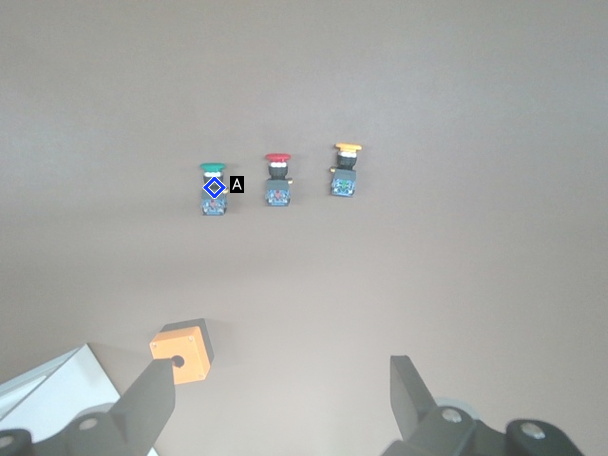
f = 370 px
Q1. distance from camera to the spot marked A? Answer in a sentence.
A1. The camera sees the spot marked A at a depth of 0.557 m.

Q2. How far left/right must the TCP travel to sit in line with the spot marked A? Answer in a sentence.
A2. The left/right displacement of the spot marked A relative to the tool tip is 0.125 m to the left.

